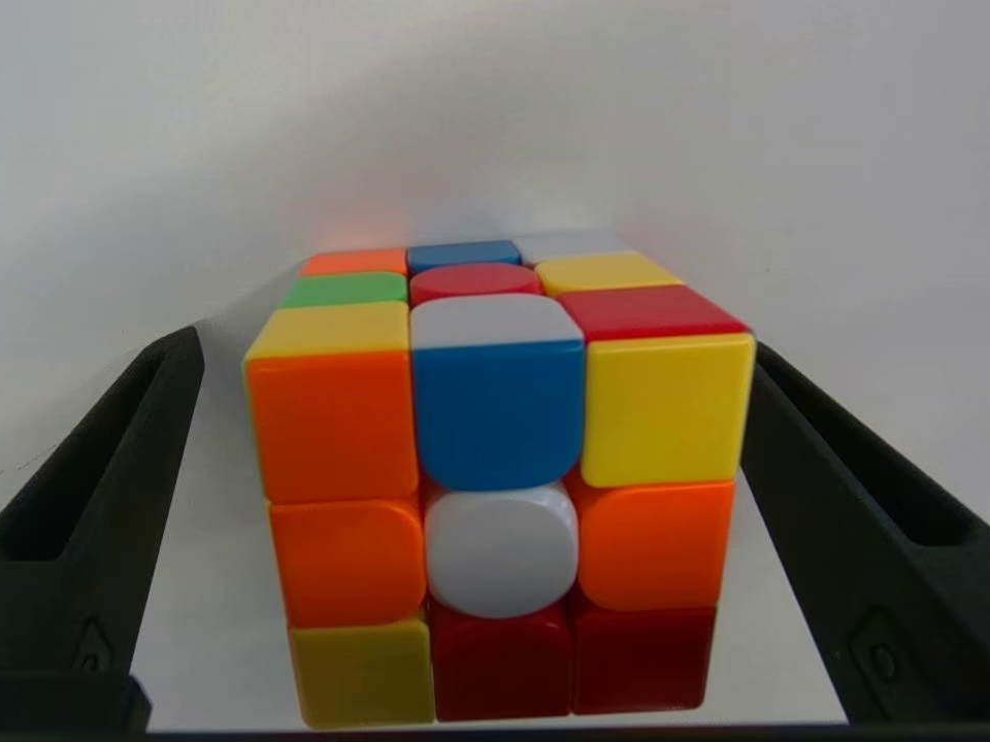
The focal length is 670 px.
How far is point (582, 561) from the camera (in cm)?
7.8
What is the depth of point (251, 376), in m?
0.069
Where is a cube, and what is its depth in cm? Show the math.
Location: (362, 663)
Edge pixels: (296, 681), (430, 669)
Size in the image = sqrt((430 - 296)^2 + (681 - 669)^2) = 135 px
Physical size: about 1.7 cm
Depth = focal length * physical size / size in the image = 670 * 1.7 / 135 = 8.4 cm
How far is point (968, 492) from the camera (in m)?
0.145
